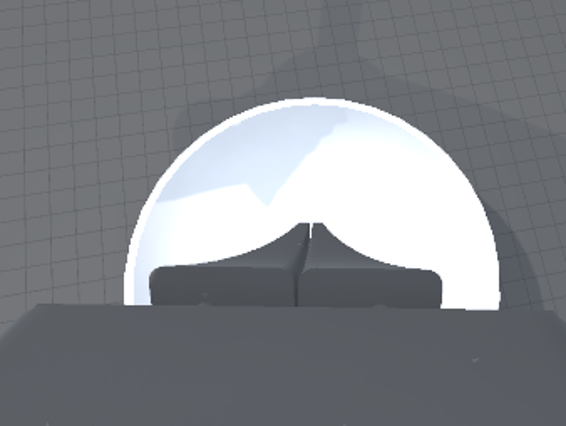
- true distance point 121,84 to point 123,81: 2 mm
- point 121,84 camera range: 281 mm
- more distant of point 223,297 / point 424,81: Point 424,81
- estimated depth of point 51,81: 284 mm
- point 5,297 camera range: 264 mm
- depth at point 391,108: 269 mm
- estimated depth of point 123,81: 281 mm
